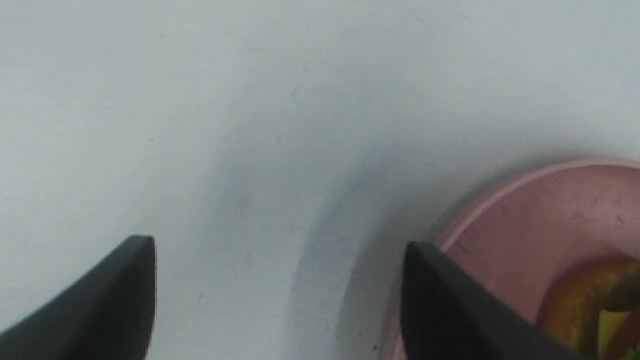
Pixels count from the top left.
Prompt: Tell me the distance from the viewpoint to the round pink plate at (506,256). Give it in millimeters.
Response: Maybe 262 millimeters.

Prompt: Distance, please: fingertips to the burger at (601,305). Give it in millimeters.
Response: My estimate: 197 millimeters.

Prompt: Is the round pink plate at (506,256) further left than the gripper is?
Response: no

